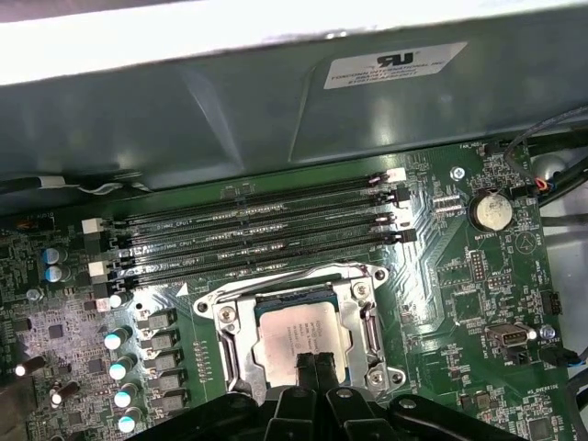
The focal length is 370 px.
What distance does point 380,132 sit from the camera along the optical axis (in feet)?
0.48

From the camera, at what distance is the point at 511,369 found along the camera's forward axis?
0.20m

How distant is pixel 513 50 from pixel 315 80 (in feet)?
0.16

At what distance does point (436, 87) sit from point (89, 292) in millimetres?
181

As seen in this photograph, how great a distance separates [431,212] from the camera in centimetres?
19.6

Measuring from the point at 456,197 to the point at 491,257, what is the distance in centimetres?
3.8

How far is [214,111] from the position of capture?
94 millimetres

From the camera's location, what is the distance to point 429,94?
0.11 m

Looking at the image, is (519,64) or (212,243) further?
(212,243)

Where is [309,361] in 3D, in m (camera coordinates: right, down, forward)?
(0.006, 0.054, 0.144)

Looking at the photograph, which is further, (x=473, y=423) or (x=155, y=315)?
(x=155, y=315)

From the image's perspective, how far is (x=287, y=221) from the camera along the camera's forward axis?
0.620 feet

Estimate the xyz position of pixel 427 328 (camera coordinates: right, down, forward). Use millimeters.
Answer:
(72, 55, 194)

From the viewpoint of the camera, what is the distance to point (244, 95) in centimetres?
8.6

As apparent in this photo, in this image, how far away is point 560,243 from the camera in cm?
21.6

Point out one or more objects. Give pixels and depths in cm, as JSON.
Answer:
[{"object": "coin battery", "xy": [488, 210], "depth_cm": 19.2}, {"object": "grey case wall", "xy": [277, 92], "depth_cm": 8.7}, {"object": "metal-framed motherboard socket", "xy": [230, 343], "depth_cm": 18.3}, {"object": "cpu", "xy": [292, 329], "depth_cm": 18.2}]

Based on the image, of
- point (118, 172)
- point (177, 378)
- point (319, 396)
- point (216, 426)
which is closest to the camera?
point (216, 426)

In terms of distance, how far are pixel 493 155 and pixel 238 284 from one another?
0.508ft
